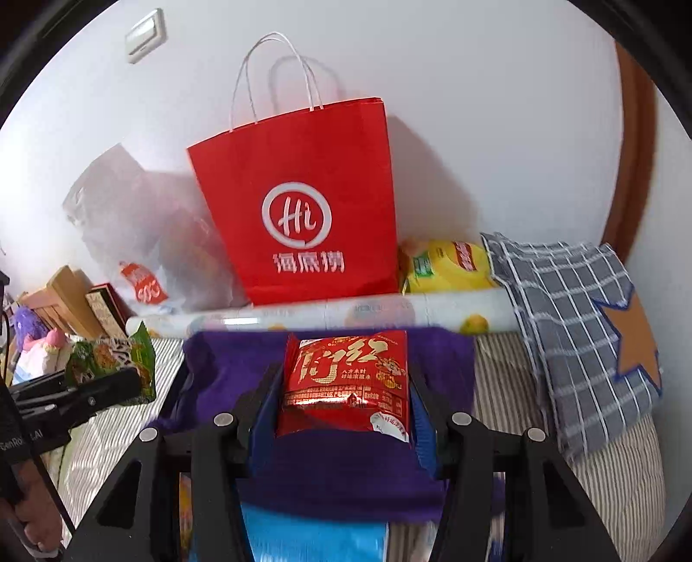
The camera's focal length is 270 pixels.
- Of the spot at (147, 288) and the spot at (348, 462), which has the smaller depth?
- The spot at (348, 462).
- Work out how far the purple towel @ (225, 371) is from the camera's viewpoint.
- Roughly 0.321 metres.
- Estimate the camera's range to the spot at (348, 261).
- Roughly 0.321 metres.
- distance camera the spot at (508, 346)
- Roughly 0.291 metres.
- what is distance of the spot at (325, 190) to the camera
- Roughly 0.262 metres.
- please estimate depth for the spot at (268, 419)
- Roughly 0.085 metres.
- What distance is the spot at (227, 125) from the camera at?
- Roughly 0.300 metres.
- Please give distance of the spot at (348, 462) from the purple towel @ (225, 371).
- Roughly 0.198 metres.
